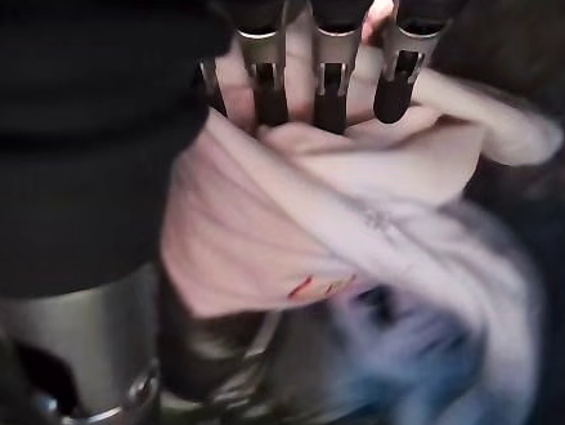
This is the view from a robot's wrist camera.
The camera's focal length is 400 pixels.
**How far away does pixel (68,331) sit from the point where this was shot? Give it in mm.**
roughly 69 mm

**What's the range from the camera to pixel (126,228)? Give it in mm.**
roughly 64 mm

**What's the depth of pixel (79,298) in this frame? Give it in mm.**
roughly 66 mm

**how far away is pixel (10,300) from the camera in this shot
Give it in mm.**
roughly 65 mm

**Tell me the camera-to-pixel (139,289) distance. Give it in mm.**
roughly 73 mm

